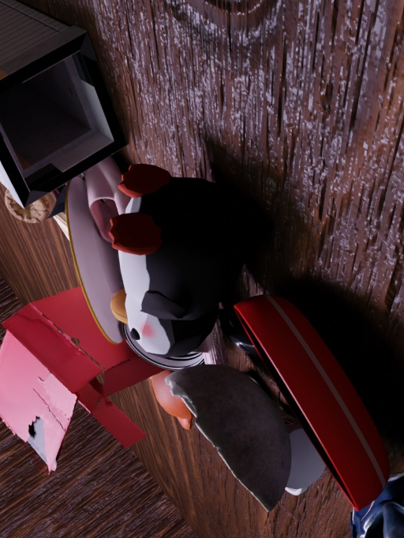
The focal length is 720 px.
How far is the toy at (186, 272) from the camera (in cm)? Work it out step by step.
Edges: (164, 169), (164, 357)
Real size ≈ 18.1 cm
Size in the image = 357 - 169 = 188 px
Depth = focal length * real size / size in the image = 720 * 18.1 / 188 = 69.3 cm
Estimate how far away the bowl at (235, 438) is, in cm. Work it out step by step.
Edges: (172, 371), (275, 506)
Real size ≈ 18.2 cm
Size in the image = sqrt((275 - 172)^2 + (506 - 371)^2) = 170 px
Depth = focal length * real size / size in the image = 720 * 18.2 / 170 = 77.1 cm
